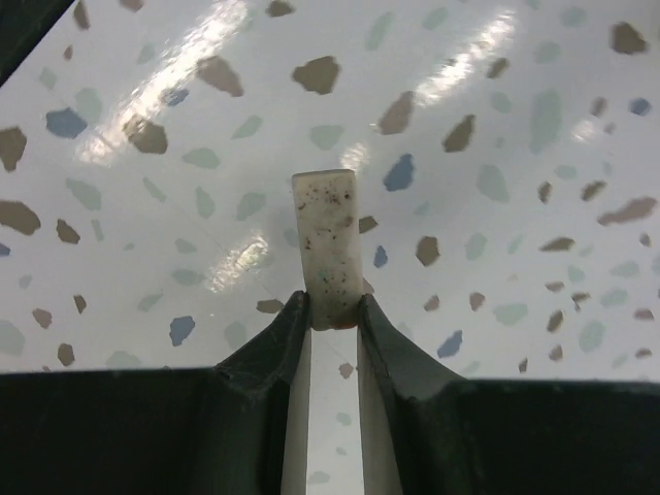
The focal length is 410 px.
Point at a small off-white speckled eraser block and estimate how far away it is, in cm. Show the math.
Pixel: (328, 239)
Edges: (323, 171), (336, 328)
Span in pixels = sqrt((336 - 323)^2 + (328 - 171)^2) = 158 px
True span: about 5.2 cm
Distance from the camera = focal length * true span / span in pixels = 410 * 5.2 / 158 = 13.5 cm
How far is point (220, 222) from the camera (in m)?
0.190
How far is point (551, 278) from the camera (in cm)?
21.8
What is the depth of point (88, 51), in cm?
15.9
